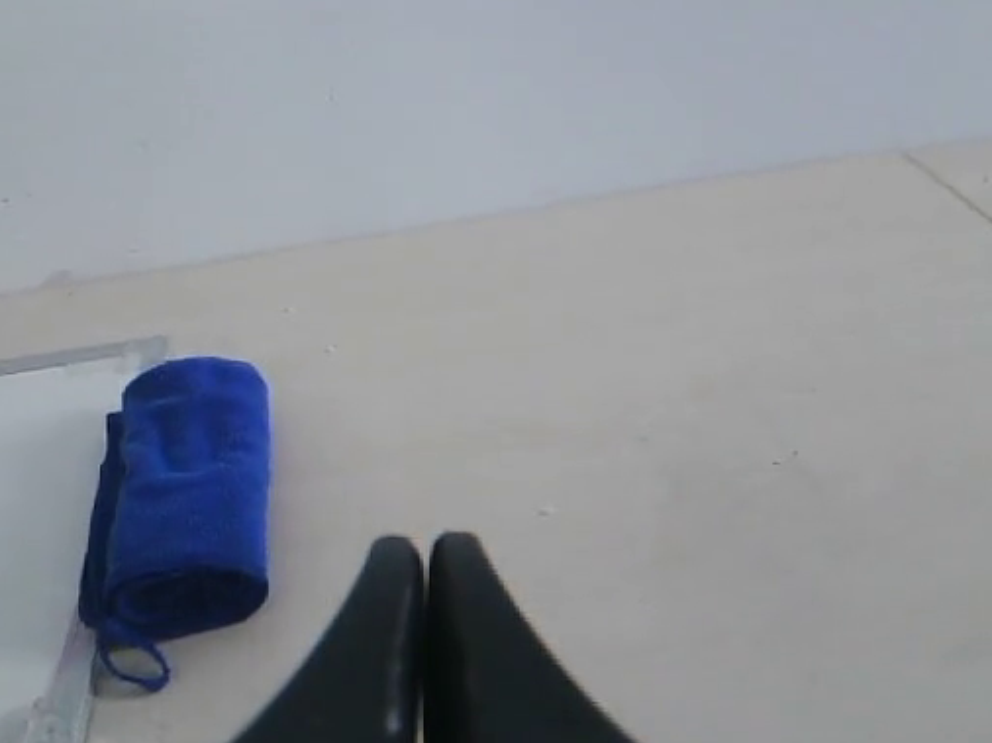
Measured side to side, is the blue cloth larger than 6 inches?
no
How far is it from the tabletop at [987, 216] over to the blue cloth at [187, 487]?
approximately 19.5 inches
